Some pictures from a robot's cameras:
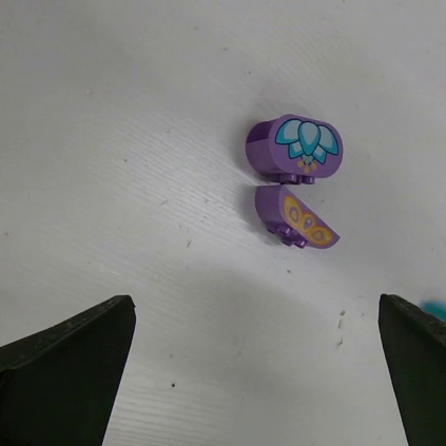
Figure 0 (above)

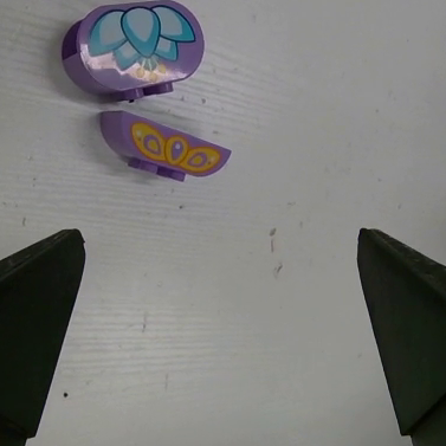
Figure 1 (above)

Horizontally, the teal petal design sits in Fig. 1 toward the left.
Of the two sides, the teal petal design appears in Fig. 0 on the right.
